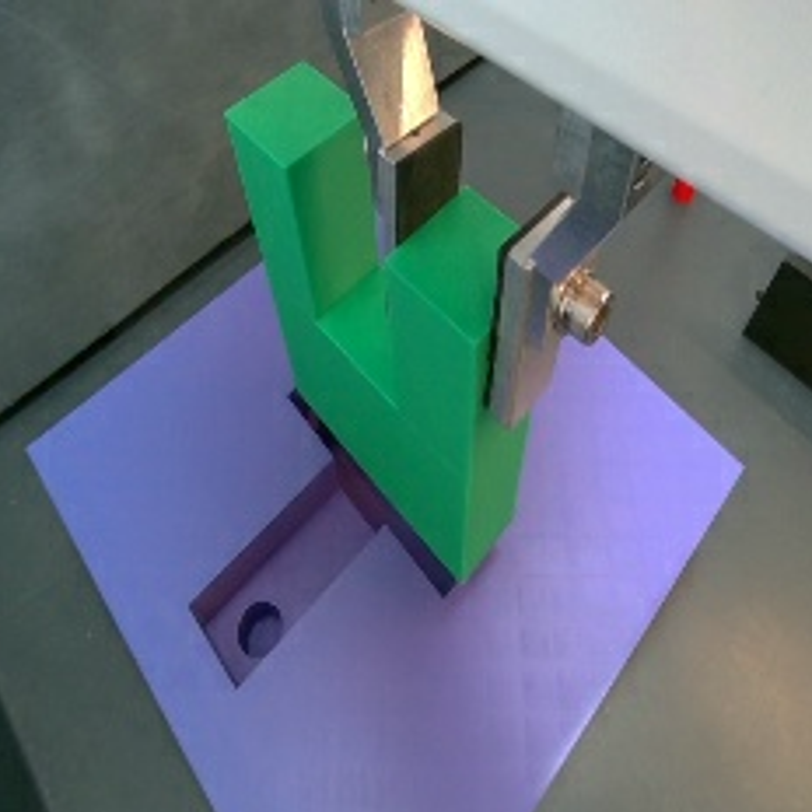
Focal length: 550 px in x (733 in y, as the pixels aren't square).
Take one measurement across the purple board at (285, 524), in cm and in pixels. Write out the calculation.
True size ≈ 23.9 cm
Edges: (92, 404), (591, 715)
Size in pixels = √((591 - 92)² + (715 - 404)²) = 588 px
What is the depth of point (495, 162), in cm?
41.4
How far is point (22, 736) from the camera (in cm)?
24.5
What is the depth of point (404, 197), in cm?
13.5
